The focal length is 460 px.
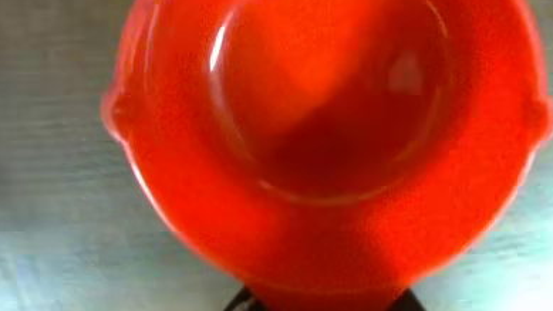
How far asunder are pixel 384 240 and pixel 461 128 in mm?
24

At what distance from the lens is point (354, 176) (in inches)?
3.39

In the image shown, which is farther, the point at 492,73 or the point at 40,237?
the point at 40,237

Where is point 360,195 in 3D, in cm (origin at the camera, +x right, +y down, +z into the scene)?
(1.6, 0.7, 8.6)

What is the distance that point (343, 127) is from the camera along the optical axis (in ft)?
0.279

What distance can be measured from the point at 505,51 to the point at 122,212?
79 millimetres

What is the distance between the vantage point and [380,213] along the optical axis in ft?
0.270

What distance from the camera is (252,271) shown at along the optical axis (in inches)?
3.01

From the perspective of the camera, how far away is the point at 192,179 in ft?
0.267

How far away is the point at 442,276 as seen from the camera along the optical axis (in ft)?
0.325

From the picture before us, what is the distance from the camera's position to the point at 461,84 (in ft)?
0.253

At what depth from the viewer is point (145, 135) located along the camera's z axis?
0.076 metres

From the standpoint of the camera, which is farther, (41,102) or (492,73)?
(41,102)

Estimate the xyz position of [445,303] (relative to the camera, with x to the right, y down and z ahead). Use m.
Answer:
(0.038, 0.033, 0.101)

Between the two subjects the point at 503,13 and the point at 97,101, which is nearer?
the point at 503,13

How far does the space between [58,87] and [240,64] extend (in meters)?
0.036

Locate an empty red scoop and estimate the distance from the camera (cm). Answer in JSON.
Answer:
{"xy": [329, 81], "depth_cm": 8.3}
